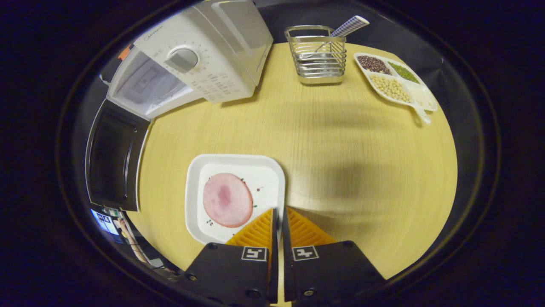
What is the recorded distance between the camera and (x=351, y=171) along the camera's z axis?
5.78 inches

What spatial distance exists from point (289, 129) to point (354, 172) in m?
0.10

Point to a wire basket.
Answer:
(317, 55)

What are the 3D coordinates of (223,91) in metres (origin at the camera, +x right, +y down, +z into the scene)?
(-0.071, -0.106, 0.167)

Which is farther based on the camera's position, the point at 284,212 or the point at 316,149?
the point at 316,149

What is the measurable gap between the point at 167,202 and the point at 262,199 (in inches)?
8.54

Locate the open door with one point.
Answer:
[113, 157]

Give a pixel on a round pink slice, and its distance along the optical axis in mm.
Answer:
(227, 199), 161 mm

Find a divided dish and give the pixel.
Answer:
[396, 81]

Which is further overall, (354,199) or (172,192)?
(172,192)

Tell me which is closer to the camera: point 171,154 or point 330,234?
point 330,234

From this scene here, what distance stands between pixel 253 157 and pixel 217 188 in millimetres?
71

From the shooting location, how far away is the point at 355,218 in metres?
0.13

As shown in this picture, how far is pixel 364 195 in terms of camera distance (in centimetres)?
13.3

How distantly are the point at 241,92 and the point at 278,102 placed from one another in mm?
60

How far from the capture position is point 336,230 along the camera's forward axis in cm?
13.0

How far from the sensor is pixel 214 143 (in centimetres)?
20.3

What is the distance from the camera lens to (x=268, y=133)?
18.5cm

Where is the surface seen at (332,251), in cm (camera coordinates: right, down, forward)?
(3.5, 6.3, 5.5)

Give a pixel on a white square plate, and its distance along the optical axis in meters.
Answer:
(264,170), 0.166 meters

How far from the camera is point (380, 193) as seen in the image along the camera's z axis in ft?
0.42

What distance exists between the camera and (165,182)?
0.22m
